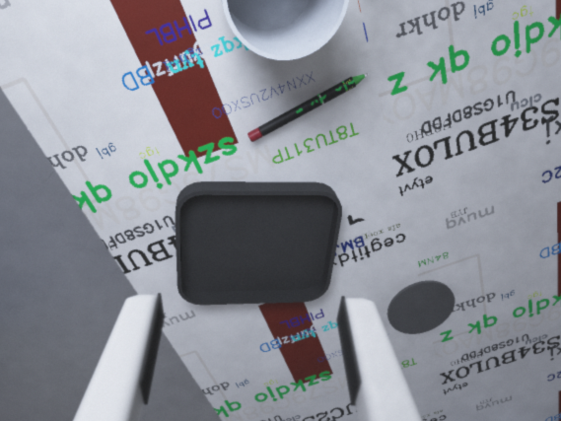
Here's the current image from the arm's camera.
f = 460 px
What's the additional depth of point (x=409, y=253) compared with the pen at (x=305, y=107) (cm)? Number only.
13.0
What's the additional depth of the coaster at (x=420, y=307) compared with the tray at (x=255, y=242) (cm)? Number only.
9.2
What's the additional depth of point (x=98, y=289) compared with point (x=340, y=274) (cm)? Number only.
91.2
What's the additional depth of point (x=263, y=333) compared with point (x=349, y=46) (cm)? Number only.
17.9
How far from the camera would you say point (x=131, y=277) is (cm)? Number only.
53.4
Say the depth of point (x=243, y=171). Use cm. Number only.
48.3
